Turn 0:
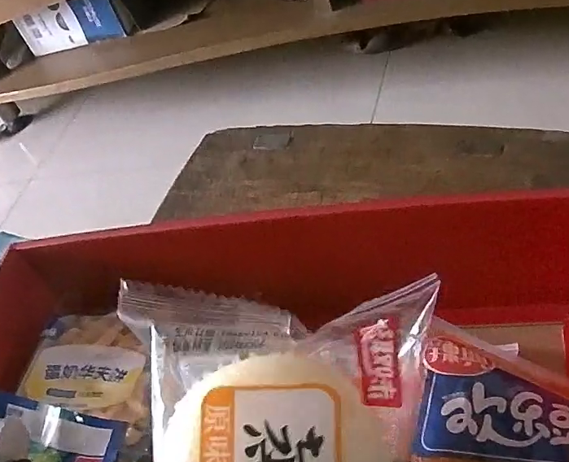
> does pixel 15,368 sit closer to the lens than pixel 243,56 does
Yes.
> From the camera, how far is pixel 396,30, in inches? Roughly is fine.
Roughly 35 inches.
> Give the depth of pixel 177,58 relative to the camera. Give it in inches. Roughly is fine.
Roughly 34 inches.
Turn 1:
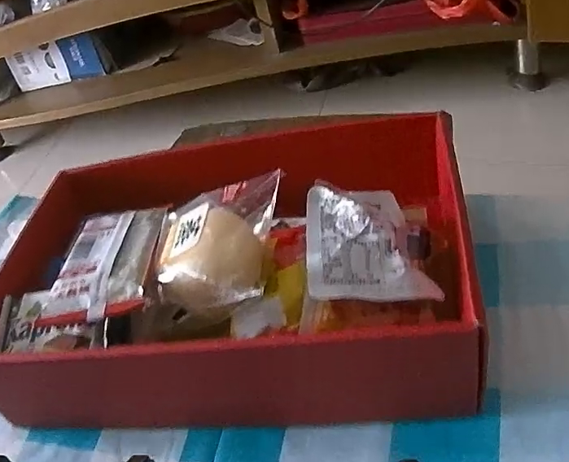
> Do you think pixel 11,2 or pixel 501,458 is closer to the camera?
Pixel 501,458.
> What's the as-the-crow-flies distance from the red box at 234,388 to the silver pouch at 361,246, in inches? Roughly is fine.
Roughly 4 inches.
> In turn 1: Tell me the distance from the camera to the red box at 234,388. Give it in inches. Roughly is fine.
Roughly 11 inches.
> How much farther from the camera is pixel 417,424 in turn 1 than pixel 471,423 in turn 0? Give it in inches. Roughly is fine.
4 inches.
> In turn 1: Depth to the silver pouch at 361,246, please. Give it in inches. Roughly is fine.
Roughly 12 inches.
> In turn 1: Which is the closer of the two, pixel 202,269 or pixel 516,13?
Pixel 202,269.
